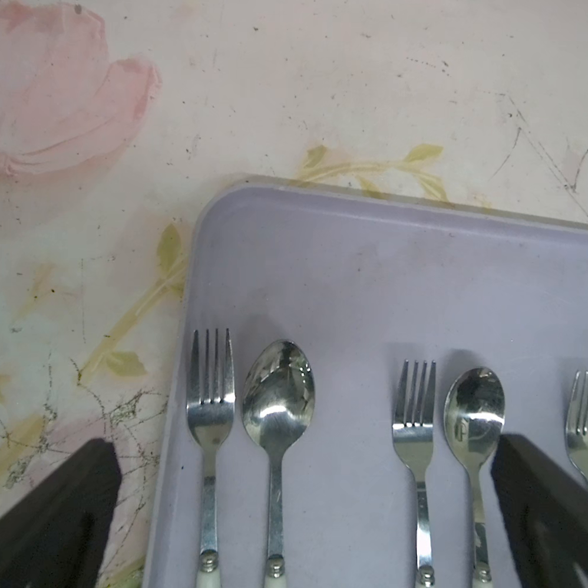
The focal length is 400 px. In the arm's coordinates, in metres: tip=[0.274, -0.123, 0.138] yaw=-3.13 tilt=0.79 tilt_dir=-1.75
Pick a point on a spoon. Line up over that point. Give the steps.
Spoon: pixel (279, 380)
Where the gripper would land: (266, 413)
Gap right in the picture ≈ 0.005 m
Gap up in the picture ≈ 0.015 m
Picture right, in the arm's axes = (cos(yaw), sin(yaw)) = (cos(-3.13), sin(-3.13)) = (-1.000, -0.012)
Picture up, in the arm's axes = (-sin(yaw), cos(yaw)) = (0.012, -1.000)
Move = gap right * picture right + gap up * picture up = 0.005 * (-1.000, -0.012) + 0.015 * (0.012, -1.000) = (-0.005, -0.015) m
Goal = tip + move = (0.274, -0.123) + (-0.005, -0.015) = (0.269, -0.138) m
Length of the move = sqrt((-0.005)^2 + (-0.015)^2) = 0.016 m
Lined up already (within 0.02 m)? 0.016 < 0.02, so yes
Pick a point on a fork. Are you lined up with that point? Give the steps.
Fork: pixel (212, 377)
Where the gripper would land: (266, 413)
Gap right in the picture ≈ -0.027 m
Gap up in the picture ≈ 0.015 m
Picture right, in the arm's axes = (cos(yaw), sin(yaw)) = (cos(-3.13), sin(-3.13)) = (-1.000, -0.012)
Picture up, in the arm's axes = (-sin(yaw), cos(yaw)) = (0.012, -1.000)
Move = gap right * picture right + gap up * picture up = -0.027 * (-1.000, -0.012) + 0.015 * (0.012, -1.000) = (0.027, -0.015) m
Goal = tip + move = (0.274, -0.123) + (0.027, -0.015) = (0.301, -0.138) m
Length of the move = sqrt(0.027^2 + (-0.015)^2) = 0.031 m
Lined up (within 0.02 m)? 0.031 >= 0.02, so no
